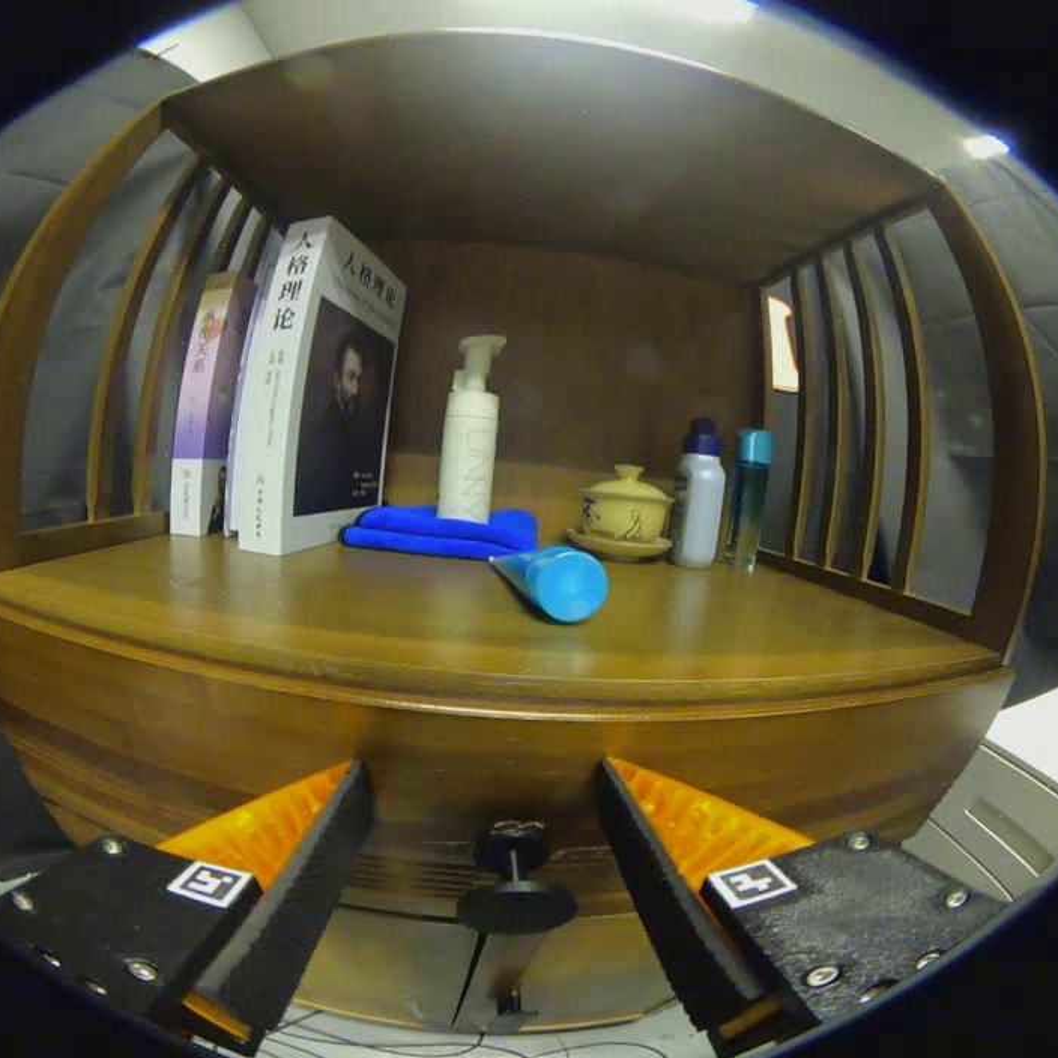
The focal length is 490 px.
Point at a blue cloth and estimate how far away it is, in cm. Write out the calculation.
Position in the image: (392, 528)
Opposite edges: (345, 529), (535, 536)
Span in the image = √((535 − 345)² + (536 − 529)²) = 190 px
Actual span ≈ 13.6 cm
Distance = focal length × actual span ÷ span in the image = 490 × 13.6 ÷ 190 = 35.1 cm
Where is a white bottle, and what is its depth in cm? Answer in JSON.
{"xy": [466, 463], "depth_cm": 37.6}
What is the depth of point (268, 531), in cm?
28.2
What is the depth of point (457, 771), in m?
0.141
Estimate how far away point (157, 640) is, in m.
0.142
